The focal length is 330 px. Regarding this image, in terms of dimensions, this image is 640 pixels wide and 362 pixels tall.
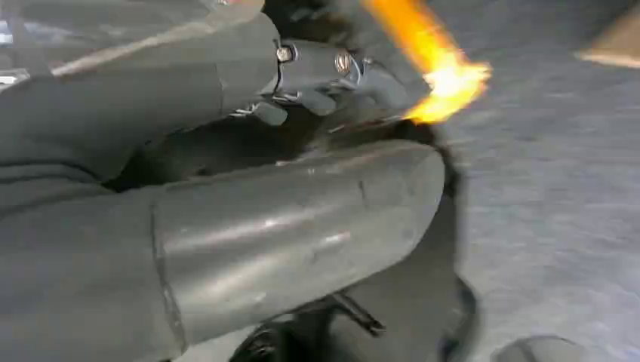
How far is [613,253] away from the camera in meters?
0.59

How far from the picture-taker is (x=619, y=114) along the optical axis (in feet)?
1.61

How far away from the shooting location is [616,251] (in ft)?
1.92

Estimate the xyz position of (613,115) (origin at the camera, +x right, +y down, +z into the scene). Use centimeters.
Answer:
(43.6, -11.0, 49.2)

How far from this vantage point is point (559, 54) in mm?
467

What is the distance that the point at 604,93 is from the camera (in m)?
0.48

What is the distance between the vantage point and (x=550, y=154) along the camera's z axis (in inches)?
20.74

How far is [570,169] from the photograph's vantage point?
0.53 metres

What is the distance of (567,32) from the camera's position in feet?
1.49

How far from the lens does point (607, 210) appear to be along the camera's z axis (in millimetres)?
556
